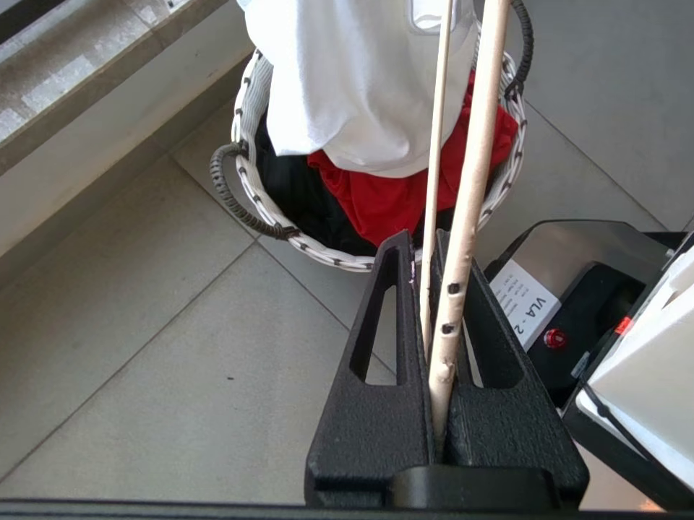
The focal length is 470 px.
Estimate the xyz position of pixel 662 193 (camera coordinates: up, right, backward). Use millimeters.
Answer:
(150, 707, -1002)

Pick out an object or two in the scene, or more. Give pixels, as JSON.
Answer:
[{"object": "hanger wires", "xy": [470, 145]}, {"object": "basket", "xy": [246, 188]}]

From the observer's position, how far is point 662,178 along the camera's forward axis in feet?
3.310

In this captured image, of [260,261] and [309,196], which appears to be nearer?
[309,196]

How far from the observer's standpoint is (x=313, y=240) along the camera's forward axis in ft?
2.018

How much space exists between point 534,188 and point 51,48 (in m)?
0.874

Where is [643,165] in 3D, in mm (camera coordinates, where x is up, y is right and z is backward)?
(214, 667, -1012)

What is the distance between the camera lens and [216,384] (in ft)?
2.845

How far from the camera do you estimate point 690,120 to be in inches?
40.94

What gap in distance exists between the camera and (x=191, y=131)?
95.5 cm

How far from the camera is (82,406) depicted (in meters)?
0.855

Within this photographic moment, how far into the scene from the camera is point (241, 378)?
87.1 centimetres

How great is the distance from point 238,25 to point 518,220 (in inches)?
25.58

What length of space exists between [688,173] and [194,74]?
1.065 metres

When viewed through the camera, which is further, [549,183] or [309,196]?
[549,183]

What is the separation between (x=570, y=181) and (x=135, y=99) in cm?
85.7

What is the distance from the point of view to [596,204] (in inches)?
38.88
